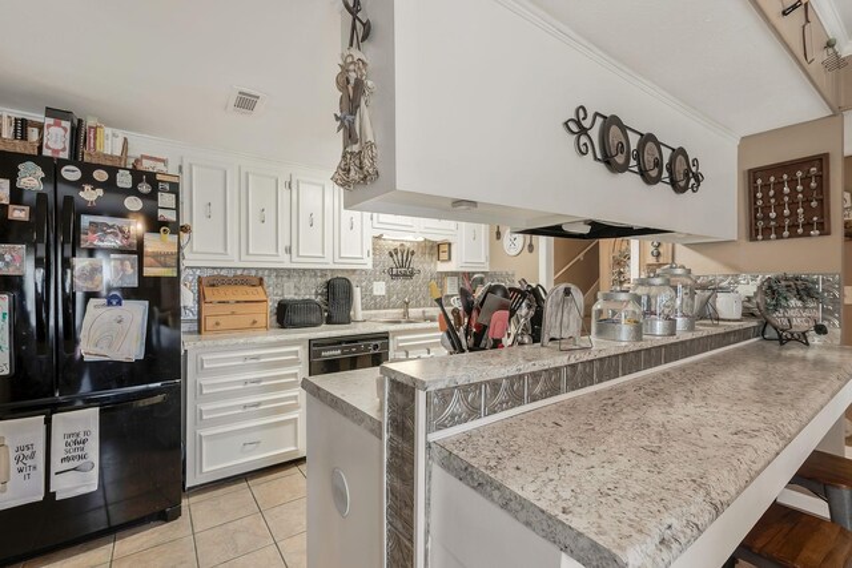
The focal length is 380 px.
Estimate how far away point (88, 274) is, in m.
1.822
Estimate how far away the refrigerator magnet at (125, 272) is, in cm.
191.3
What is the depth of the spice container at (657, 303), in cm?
169.8
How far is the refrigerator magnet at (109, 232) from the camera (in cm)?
187.8
